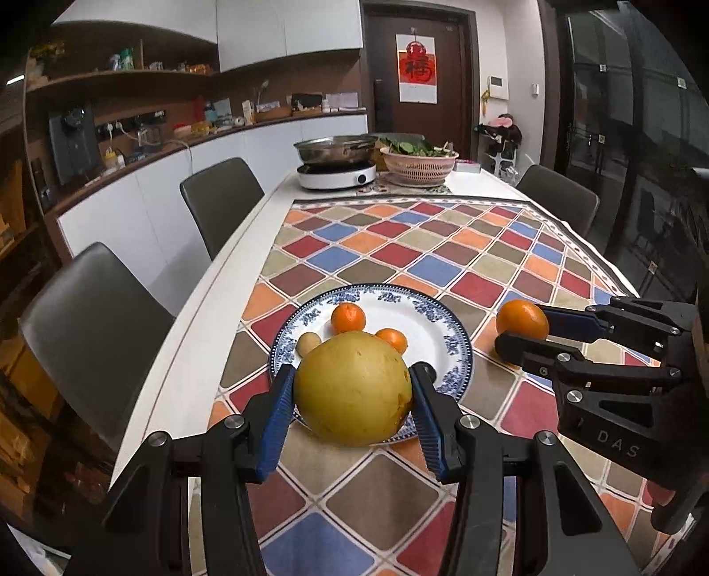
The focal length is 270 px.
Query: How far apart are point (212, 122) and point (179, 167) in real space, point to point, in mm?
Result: 1118 mm.
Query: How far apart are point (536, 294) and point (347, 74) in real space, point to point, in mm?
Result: 2101 mm.
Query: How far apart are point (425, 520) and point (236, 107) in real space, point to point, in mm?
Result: 2463 mm.
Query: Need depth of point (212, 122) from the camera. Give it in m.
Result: 1.612 m.
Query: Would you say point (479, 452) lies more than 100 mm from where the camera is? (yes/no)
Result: No.
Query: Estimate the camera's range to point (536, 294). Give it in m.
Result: 0.353 m.
